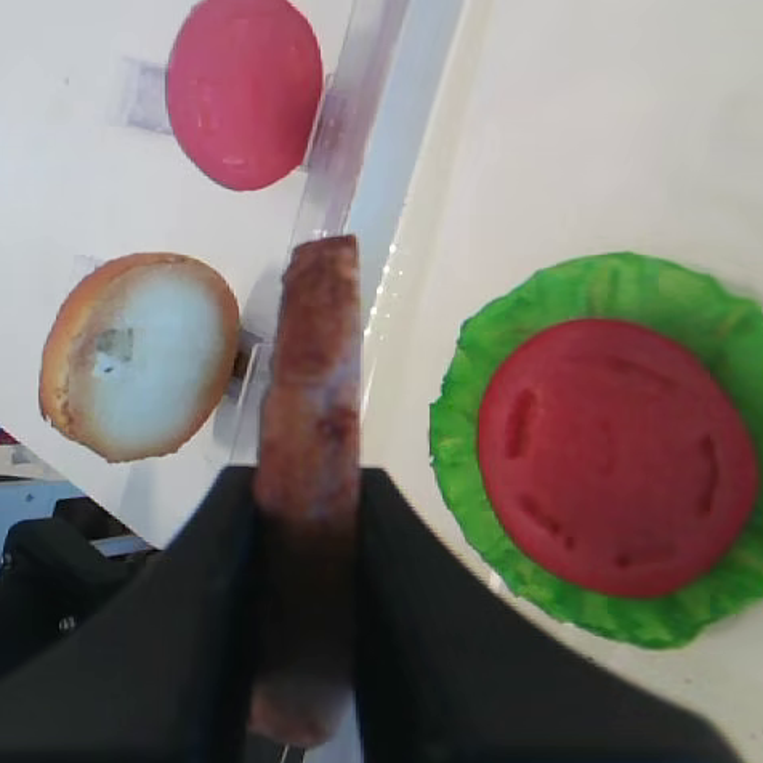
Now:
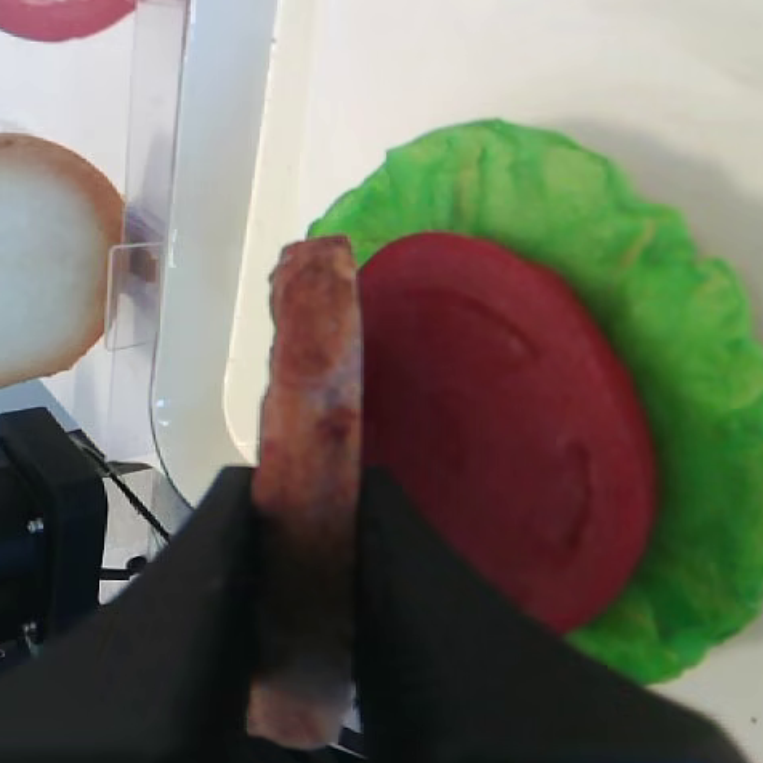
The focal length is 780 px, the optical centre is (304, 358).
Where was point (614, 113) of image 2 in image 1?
[683, 257]
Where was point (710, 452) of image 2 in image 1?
out of view
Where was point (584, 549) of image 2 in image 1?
[712, 507]
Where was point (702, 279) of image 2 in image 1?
out of view
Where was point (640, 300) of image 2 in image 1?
[734, 353]
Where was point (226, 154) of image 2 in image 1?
[361, 279]
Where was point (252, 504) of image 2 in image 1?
on the gripper
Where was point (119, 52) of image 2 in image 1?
[233, 207]
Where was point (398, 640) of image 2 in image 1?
on the gripper
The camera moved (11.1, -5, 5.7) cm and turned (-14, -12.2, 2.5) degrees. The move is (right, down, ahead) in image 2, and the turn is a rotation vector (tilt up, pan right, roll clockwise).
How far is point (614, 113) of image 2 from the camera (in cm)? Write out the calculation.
In image 1: (683, 257)
Lens distortion: small
Corrected for the turn = (683, 257) rotated by (14, 12.2, -2.5) degrees = (946, -5)
Parallax in x = 946 − 614 = 332 px
Pixels from centre = 946 − 304 = 642 px
Depth = (focal length × move right − pixels from centre × move ahead) / parallax = (780 × 11.1 − 642 × 5.7) / 332 = (8658 − 3659.4) / 332 = 4998.6 / 332 = 15.1 cm
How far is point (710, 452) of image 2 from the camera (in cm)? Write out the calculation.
In image 1: out of view, so can't triangulate
Depth by eye ≈ 12.8 cm
